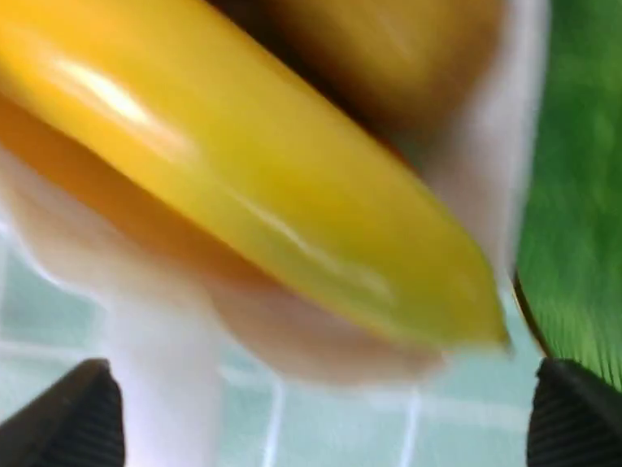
Operator: Find the depth of the spot at (188,350). Use centimetres. A rough figure will do.
Robot: 24 cm
Operator: Need to know how much deeper the spot at (467,379) is than the spot at (476,17). Use centimetres. A rough figure will do.
Robot: 8 cm
Operator: From this vantage point, how far off is the spot at (454,203), in centimetres? A rough figure will do.
Robot: 19 cm
